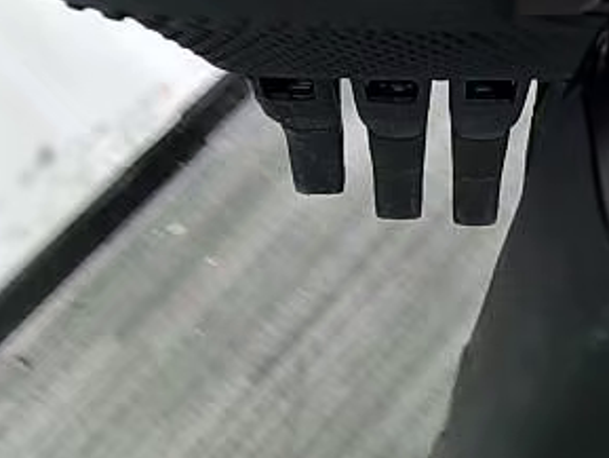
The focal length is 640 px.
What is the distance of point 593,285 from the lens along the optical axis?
0.207ft

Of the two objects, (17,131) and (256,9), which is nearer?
(256,9)

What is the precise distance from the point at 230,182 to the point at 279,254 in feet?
0.265

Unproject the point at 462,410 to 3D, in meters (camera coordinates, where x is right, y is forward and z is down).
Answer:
(0.023, 0.092, 0.026)

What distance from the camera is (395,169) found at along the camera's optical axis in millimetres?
162

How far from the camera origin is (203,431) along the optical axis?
1.925 ft

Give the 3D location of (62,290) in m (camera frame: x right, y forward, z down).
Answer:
(-0.203, 0.628, 0.051)

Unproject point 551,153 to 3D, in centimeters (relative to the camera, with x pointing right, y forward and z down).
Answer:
(2.7, 6.7, -0.8)

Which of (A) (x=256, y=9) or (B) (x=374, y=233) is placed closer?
(A) (x=256, y=9)

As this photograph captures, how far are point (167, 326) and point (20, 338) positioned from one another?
0.124 m

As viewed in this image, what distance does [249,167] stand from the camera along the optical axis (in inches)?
24.14

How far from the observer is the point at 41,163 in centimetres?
55.8

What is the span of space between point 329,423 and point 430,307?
0.424ft

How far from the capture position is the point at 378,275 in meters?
0.575

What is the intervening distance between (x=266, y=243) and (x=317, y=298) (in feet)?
0.222

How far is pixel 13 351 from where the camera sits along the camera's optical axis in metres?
0.630

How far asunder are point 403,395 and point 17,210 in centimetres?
34.6

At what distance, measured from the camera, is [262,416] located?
22.77 inches

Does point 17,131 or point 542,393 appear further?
point 17,131

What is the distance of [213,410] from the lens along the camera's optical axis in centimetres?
58.8
